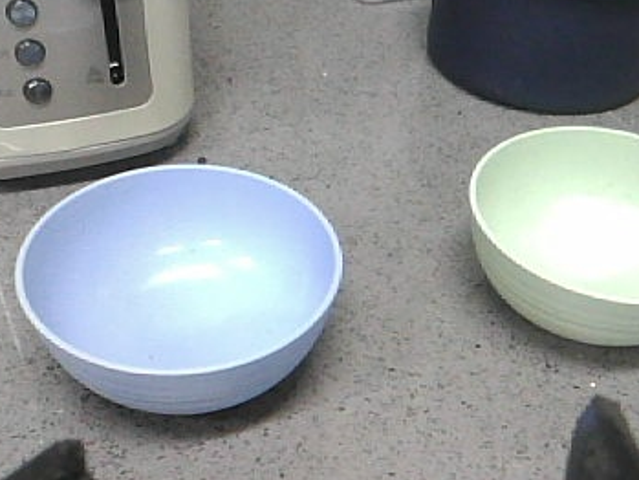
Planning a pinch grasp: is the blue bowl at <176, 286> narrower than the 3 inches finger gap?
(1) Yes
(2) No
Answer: 2
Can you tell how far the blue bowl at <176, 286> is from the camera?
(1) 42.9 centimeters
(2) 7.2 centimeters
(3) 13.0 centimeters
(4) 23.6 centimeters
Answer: 1
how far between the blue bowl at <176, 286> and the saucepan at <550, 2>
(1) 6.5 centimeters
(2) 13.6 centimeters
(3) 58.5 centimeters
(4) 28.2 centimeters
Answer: 4
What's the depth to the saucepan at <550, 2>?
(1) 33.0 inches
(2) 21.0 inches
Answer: 2
